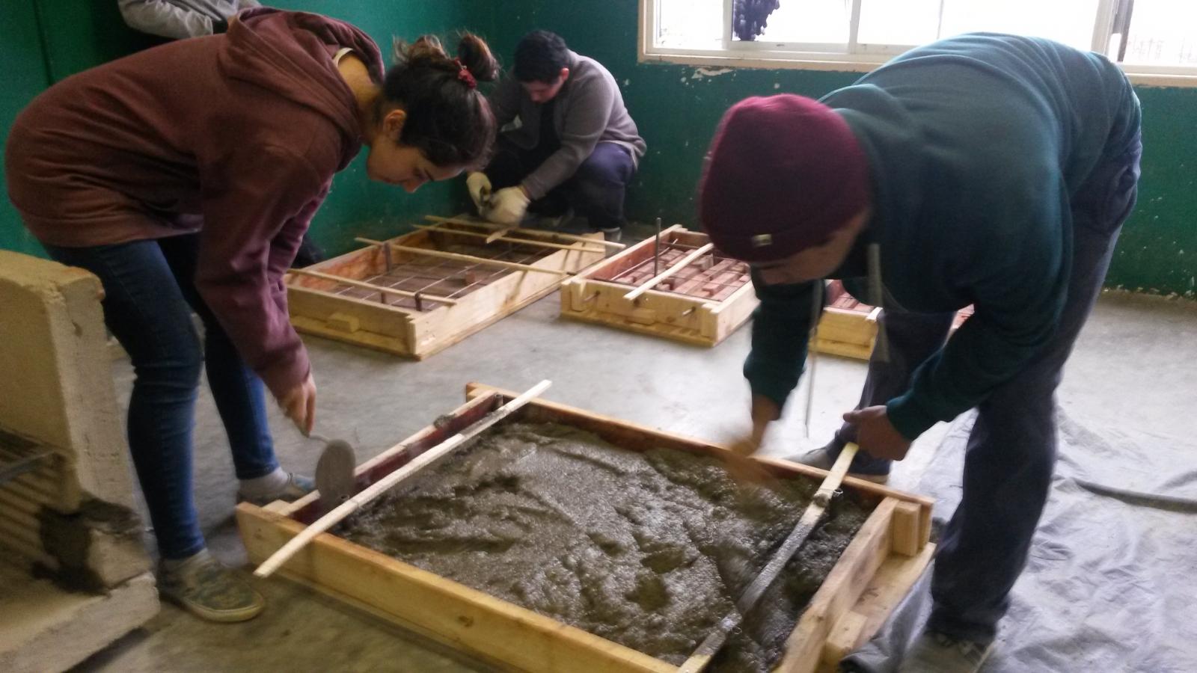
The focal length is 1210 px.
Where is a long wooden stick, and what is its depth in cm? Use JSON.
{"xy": [393, 481], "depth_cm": 276.8}
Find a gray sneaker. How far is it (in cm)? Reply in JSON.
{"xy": [209, 589], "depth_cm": 261.0}
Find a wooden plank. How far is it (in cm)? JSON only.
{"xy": [681, 443], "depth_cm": 300.1}
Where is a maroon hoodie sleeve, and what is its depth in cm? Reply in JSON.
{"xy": [257, 256], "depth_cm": 232.8}
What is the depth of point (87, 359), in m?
2.325
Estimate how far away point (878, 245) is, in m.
1.992
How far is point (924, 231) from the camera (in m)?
1.989
